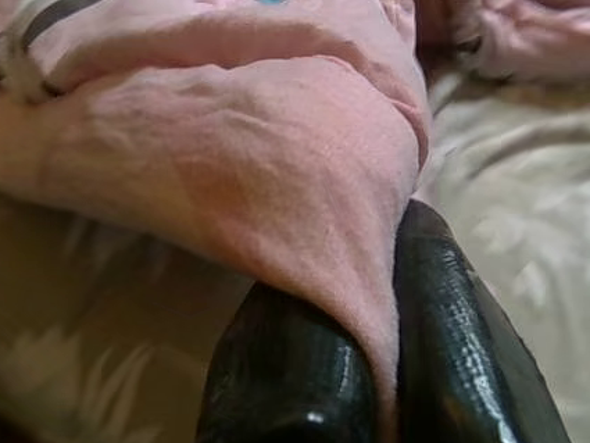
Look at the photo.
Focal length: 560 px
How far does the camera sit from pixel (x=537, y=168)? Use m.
0.420 metres
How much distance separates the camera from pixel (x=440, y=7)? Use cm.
44.6 centimetres
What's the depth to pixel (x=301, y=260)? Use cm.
6.2 centimetres
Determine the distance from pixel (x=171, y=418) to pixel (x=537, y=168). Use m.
0.315 metres
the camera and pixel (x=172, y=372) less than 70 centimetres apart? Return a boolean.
true
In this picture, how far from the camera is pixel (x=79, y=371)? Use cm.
35.5 centimetres
